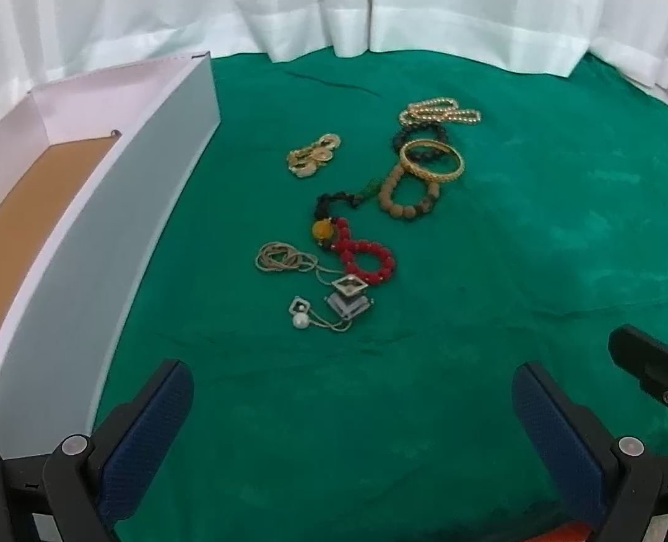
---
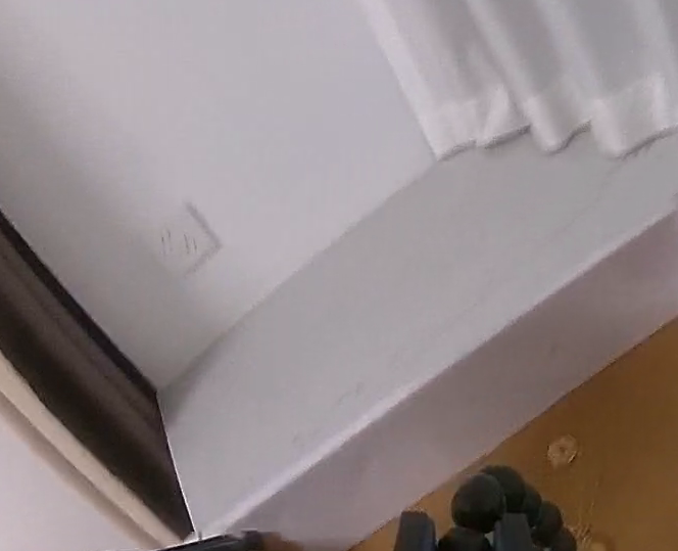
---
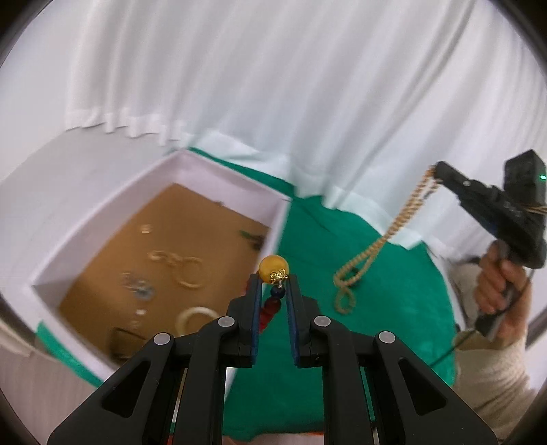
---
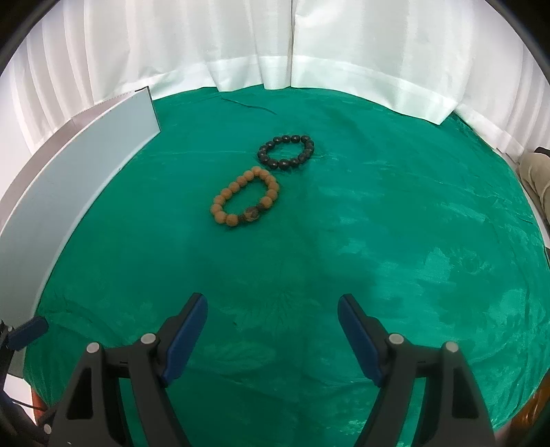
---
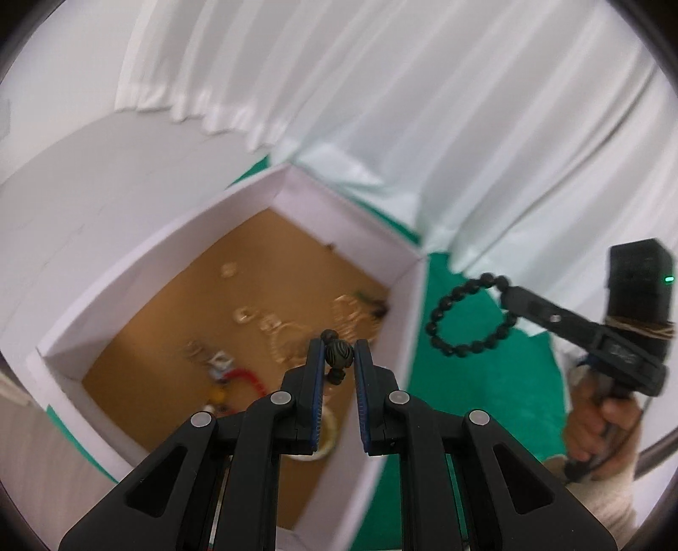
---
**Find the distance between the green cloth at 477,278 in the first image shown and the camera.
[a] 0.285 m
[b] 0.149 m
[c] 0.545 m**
a

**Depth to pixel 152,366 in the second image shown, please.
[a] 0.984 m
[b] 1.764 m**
a

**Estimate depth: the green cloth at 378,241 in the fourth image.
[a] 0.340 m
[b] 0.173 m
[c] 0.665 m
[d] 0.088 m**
b

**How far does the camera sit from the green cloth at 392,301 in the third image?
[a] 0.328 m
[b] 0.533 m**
b

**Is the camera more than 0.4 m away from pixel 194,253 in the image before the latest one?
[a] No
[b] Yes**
a

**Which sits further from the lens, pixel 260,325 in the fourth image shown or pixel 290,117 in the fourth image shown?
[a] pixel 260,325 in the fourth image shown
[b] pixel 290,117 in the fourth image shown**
b

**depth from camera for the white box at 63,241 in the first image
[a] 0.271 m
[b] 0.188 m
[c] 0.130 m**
b

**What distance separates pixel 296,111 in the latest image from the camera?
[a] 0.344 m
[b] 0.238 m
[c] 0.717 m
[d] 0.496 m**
d

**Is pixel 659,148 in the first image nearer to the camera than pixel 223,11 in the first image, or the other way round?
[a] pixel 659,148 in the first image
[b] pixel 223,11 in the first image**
a

